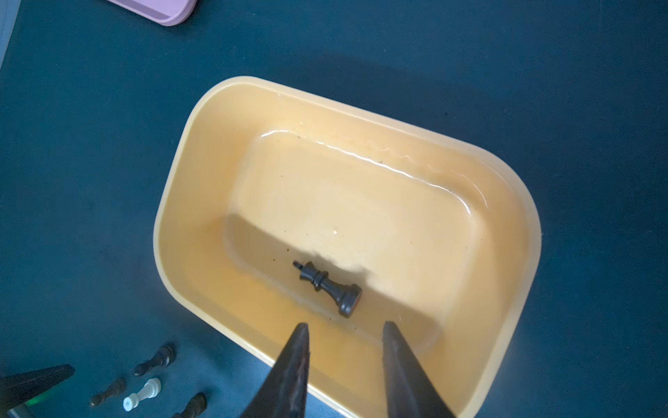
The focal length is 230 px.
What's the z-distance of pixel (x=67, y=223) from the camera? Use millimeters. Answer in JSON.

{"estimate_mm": 315}

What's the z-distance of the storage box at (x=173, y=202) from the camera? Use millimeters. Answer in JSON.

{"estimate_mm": 187}

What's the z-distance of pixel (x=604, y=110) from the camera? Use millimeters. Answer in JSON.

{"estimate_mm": 172}

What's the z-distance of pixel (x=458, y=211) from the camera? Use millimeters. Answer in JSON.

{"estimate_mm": 190}

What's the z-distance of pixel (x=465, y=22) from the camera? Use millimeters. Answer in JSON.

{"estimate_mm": 200}

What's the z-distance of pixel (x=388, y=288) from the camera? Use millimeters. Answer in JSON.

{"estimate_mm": 201}

